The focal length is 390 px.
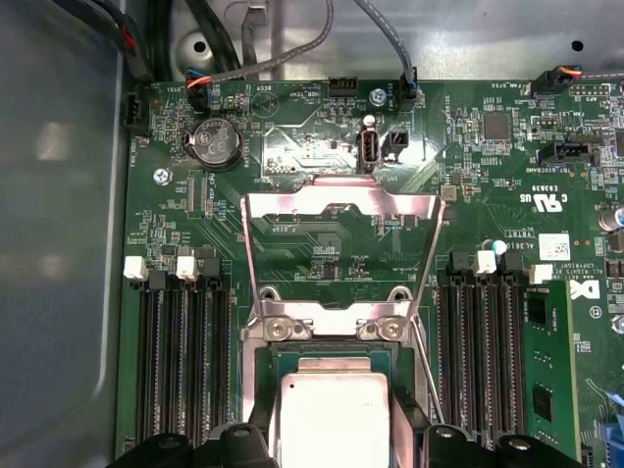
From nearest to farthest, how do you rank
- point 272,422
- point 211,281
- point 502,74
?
point 272,422 → point 211,281 → point 502,74

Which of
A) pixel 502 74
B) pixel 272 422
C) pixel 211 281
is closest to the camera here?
pixel 272 422

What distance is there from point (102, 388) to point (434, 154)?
16.9cm

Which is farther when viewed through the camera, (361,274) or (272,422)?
(361,274)

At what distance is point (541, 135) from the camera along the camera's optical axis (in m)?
0.17

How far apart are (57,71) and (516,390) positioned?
20.6 cm

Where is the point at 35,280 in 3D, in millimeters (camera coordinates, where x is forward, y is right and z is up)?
(118, -85, -14)

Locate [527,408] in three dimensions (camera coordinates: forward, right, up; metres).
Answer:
(0.152, 0.086, -0.070)

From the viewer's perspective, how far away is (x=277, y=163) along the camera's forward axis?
0.17 metres

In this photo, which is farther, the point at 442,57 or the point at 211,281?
the point at 442,57

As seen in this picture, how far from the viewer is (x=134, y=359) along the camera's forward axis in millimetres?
160

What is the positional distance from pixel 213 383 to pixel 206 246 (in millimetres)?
57

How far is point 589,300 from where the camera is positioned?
0.16m

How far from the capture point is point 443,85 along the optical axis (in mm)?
173

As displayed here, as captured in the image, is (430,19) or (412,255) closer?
(412,255)

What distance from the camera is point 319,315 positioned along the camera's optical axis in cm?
15.6

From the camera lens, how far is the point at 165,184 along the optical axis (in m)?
0.17

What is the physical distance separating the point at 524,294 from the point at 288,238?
98mm

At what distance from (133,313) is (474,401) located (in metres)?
0.14

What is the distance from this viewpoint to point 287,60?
0.19 m

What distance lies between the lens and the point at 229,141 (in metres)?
0.16

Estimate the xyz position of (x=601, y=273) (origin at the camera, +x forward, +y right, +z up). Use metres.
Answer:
(0.163, 0.123, -0.017)

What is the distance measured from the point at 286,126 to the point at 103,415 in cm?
14.2
